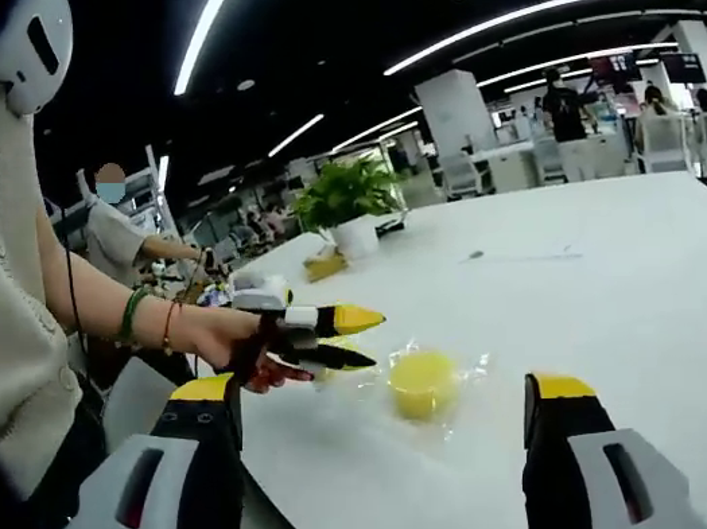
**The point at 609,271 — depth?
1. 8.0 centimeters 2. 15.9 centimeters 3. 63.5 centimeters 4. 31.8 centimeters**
4. 31.8 centimeters

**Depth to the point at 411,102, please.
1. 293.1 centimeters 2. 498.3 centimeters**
2. 498.3 centimeters

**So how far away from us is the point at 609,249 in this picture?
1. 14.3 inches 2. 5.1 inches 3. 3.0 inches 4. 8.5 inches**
1. 14.3 inches

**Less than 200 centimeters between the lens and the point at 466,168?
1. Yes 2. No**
2. No

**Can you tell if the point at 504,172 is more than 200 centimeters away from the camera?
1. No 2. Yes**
2. Yes

